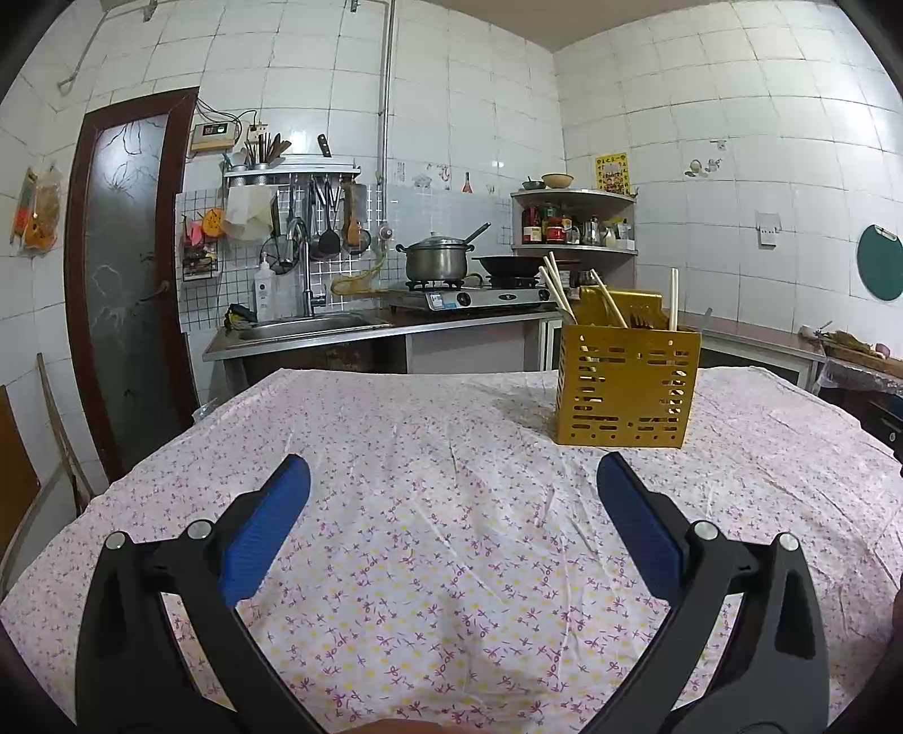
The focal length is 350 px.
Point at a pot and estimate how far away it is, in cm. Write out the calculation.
Pixel: (434, 258)
Endpoints: (443, 236), (451, 279)
Apparent size = sqrt((451 - 443)^2 + (279 - 236)^2) = 44 px
Actual size ≈ 17.4 cm
Depth = focal length * actual size / apparent size = 350 * 17.4 / 44 = 138.4 cm
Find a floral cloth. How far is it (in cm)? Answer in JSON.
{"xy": [452, 572], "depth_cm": 19.5}
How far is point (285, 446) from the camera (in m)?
0.341
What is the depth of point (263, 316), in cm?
128.8
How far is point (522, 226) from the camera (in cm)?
196.9
